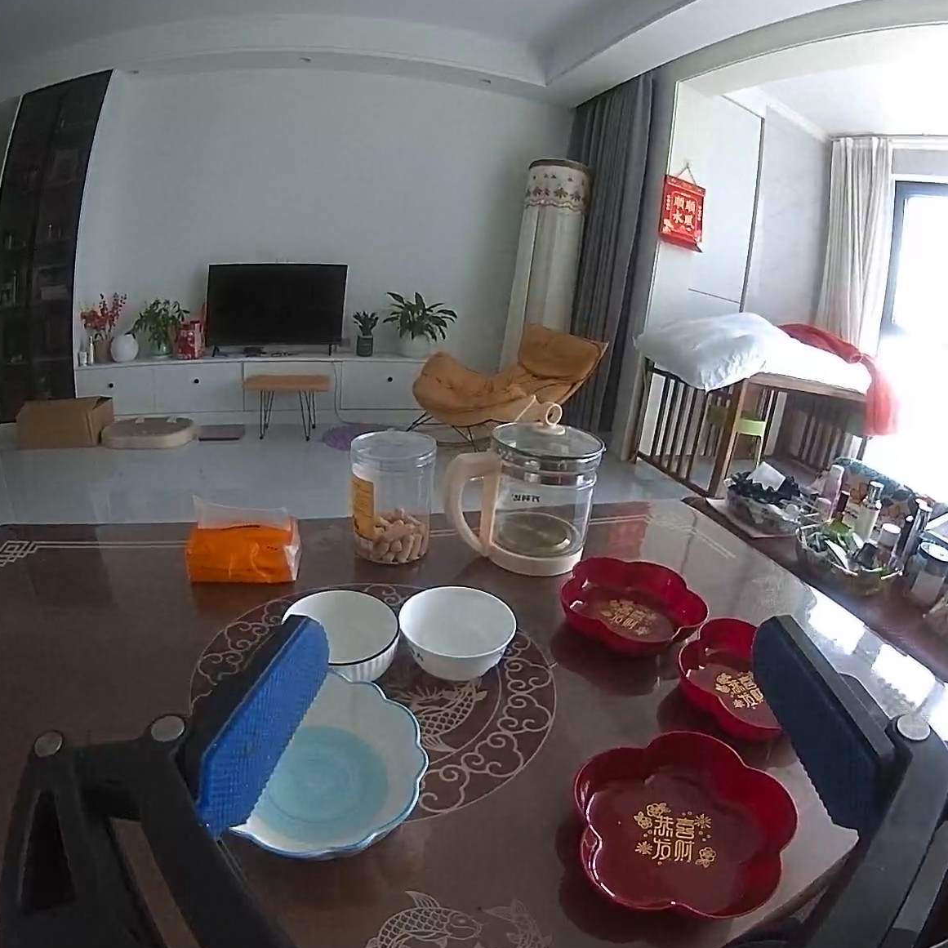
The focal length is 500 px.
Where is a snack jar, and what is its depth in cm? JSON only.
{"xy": [392, 497], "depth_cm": 62.3}
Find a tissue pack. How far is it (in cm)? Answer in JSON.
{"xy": [245, 550], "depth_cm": 53.4}
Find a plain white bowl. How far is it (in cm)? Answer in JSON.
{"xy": [459, 632], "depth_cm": 49.9}
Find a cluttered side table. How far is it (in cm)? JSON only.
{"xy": [882, 542], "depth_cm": 95.0}
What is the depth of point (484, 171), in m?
2.806
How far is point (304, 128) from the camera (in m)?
2.268
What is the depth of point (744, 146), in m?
2.474
